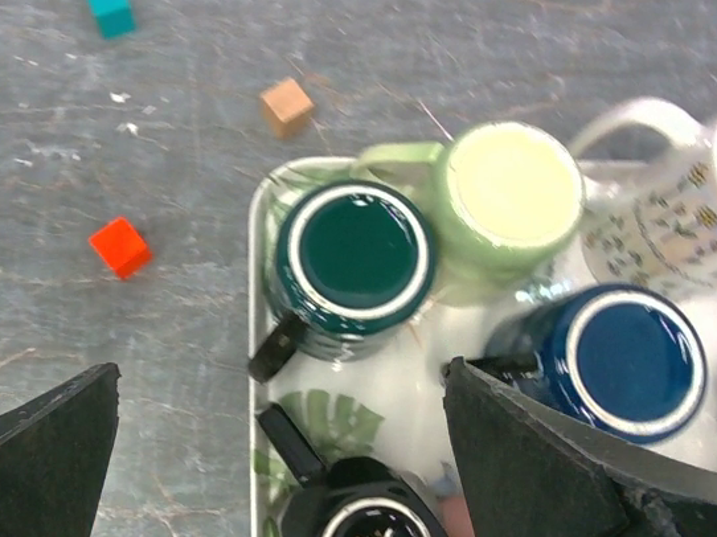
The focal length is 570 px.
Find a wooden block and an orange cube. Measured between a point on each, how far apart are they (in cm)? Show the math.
Wooden block: at (287, 105), depth ≈ 37.1 cm
Orange cube: at (115, 242), depth ≈ 34.4 cm
Difference across the image ≈ 13.9 cm
Depth difference = 37.1 - 34.4 = 2.7 cm
Straight-line distance = √(difference across the image² + depth difference²) = √(13.9² + 2.7²) = 14.2 cm
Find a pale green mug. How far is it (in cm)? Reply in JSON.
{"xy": [494, 187], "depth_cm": 29.2}
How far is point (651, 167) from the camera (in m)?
0.324
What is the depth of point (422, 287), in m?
0.282
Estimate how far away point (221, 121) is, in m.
0.393
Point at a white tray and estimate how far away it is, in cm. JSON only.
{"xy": [369, 401], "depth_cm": 35.3}
